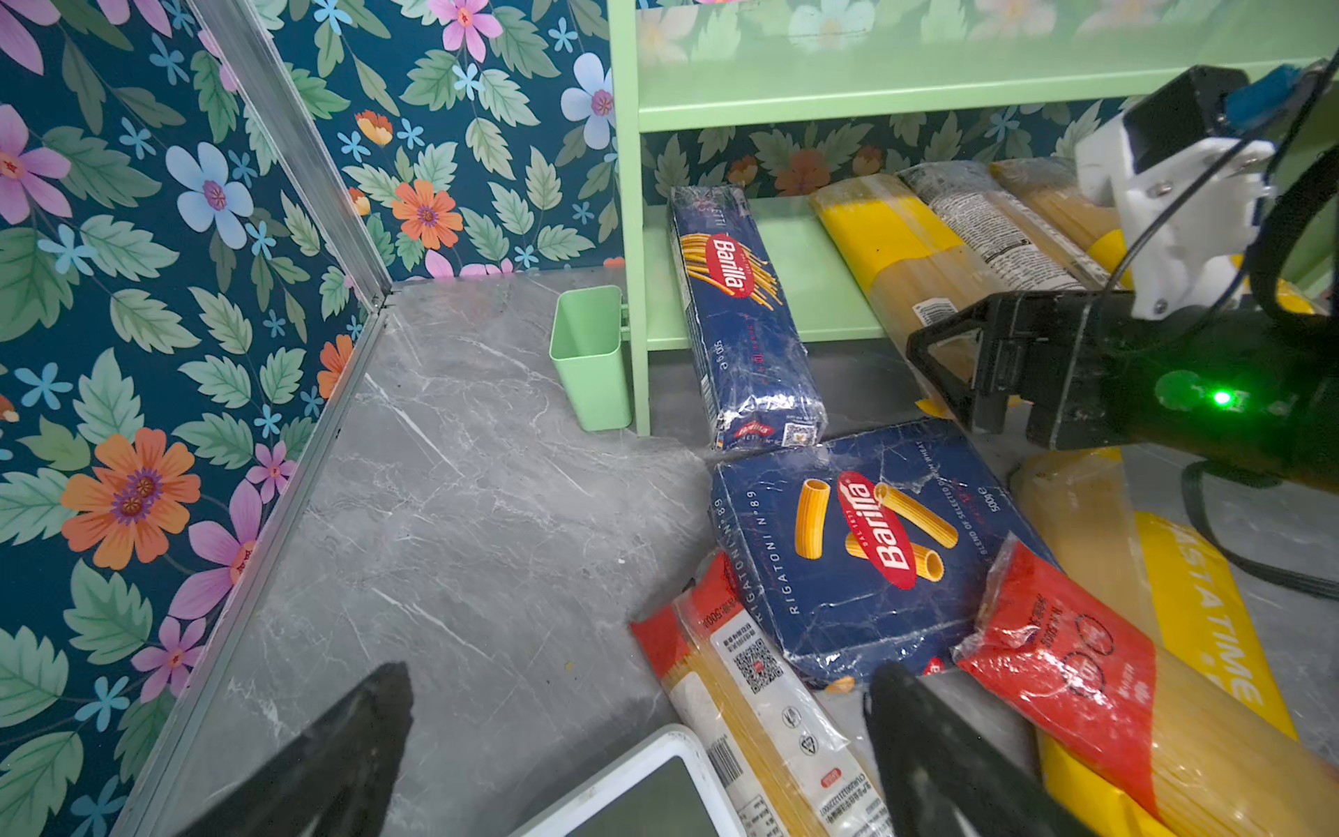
I'm about to grab the long Barilla spaghetti box at <750, 358>. How wide is it?
69 millimeters
Camera-to-wide Barilla box at <862, 527> range?
327 millimeters
